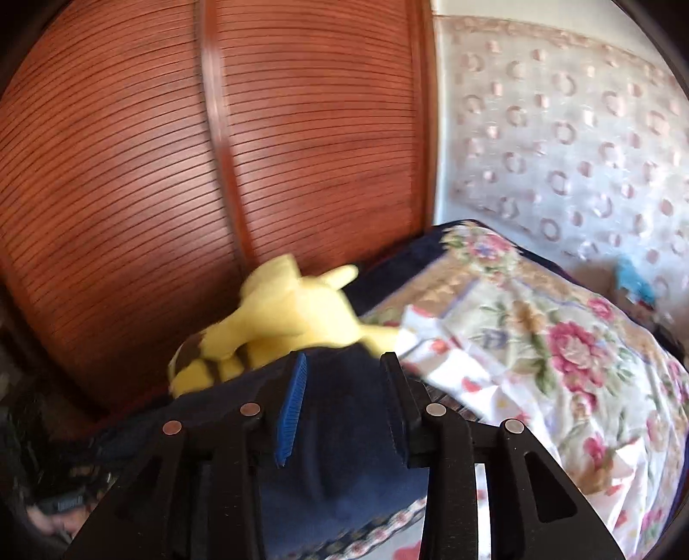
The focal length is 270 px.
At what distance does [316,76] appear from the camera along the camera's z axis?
0.59 metres

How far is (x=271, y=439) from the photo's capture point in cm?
8.7

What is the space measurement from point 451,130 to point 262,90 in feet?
4.21

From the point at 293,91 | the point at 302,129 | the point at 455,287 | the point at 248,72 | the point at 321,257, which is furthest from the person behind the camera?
the point at 321,257

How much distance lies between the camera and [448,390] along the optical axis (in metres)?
0.50

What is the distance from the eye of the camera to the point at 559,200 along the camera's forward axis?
41.43 inches

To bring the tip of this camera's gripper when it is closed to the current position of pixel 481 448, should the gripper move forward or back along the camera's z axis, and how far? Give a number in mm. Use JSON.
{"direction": "back", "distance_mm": 65}

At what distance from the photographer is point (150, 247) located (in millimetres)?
549

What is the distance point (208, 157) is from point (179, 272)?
31.8 centimetres

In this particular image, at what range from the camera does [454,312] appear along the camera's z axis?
29.12 inches

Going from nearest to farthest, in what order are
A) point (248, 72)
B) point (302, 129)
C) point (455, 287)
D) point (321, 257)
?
point (248, 72)
point (302, 129)
point (455, 287)
point (321, 257)

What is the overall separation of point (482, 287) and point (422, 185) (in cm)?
61.5

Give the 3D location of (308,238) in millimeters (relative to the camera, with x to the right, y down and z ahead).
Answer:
(-112, -181, 869)

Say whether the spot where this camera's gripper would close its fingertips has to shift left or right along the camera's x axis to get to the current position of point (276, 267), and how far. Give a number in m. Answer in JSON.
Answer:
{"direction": "left", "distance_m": 0.148}

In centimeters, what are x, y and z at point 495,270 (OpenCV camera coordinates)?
(58.1, -8.4, 89.7)

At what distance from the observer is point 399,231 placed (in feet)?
3.91

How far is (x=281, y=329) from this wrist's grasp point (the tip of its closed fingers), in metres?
0.37

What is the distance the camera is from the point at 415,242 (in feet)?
3.35

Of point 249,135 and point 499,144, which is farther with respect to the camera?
point 499,144

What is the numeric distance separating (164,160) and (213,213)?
208mm

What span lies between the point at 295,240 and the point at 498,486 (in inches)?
33.02

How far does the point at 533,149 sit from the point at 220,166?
1.51 metres

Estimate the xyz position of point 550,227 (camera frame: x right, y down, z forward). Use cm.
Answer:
(120.6, -38.1, 116.8)

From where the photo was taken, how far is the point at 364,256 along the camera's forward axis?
109.7 cm

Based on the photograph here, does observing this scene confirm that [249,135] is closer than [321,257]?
Yes

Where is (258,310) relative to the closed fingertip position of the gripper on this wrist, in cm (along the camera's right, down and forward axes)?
(-15.3, -0.5, 33.3)

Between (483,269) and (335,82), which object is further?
(483,269)
